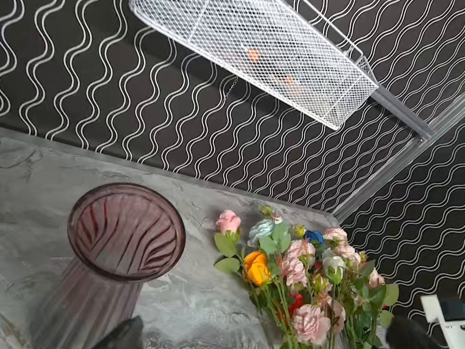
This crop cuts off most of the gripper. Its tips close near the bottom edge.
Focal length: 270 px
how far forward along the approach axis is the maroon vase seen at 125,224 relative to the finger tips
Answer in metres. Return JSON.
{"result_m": 0.161}
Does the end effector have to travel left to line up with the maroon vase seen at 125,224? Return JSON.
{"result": true}
